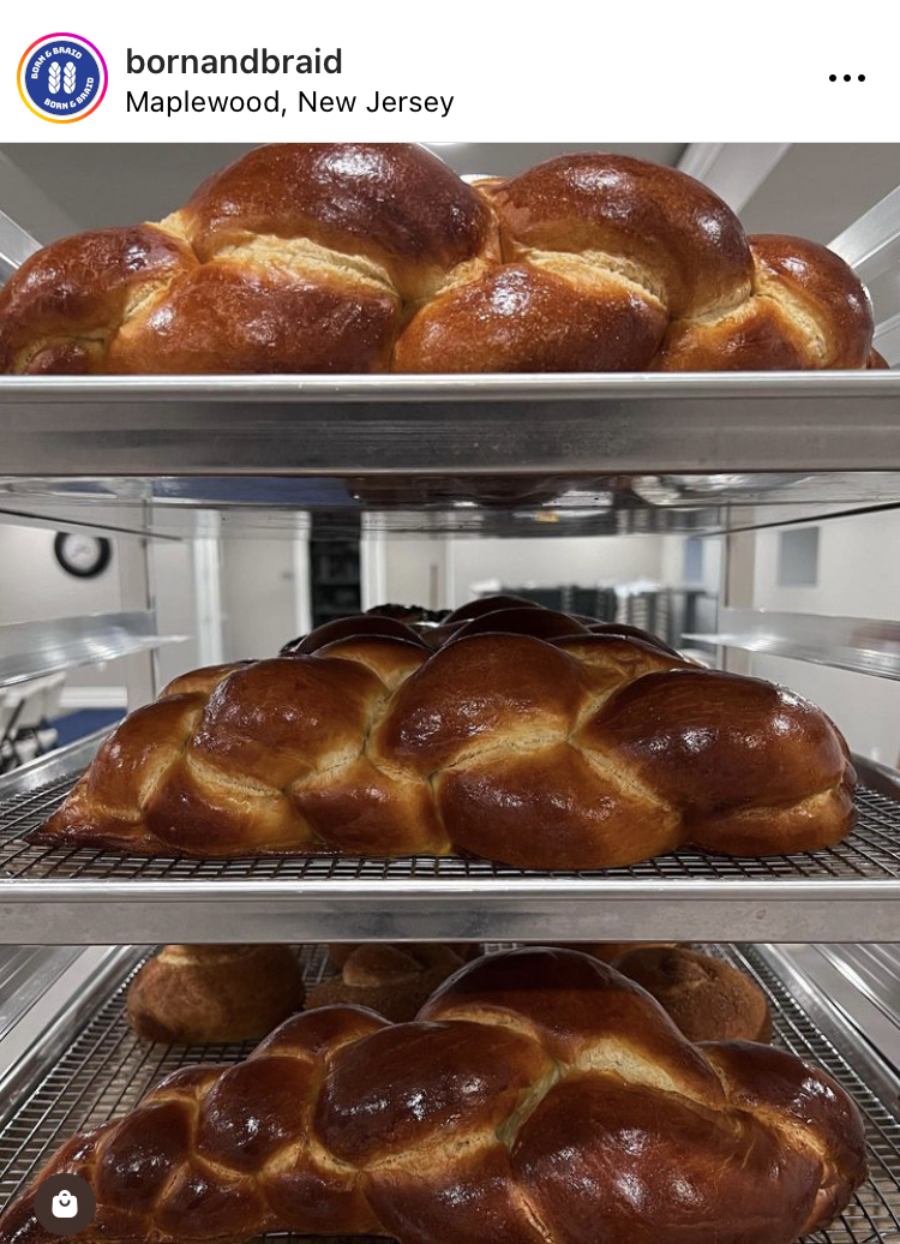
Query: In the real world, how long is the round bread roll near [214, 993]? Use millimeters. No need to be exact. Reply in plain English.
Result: The longest measurement of the round bread roll near [214, 993] is around 110 mm.
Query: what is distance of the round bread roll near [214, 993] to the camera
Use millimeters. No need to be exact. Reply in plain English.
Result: The scene depth at the round bread roll near [214, 993] is 671 mm.
